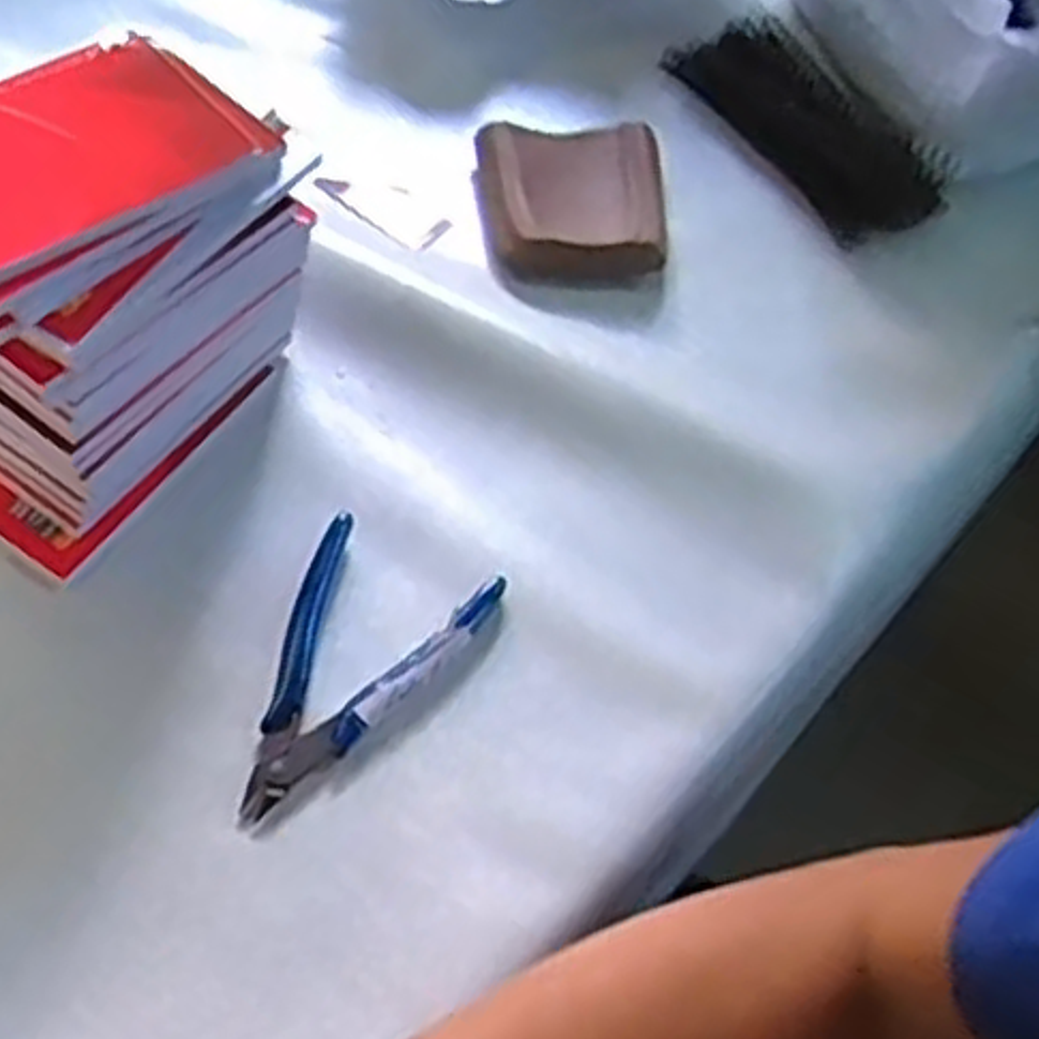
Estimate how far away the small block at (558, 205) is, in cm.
60.5
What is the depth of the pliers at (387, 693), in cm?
45.7
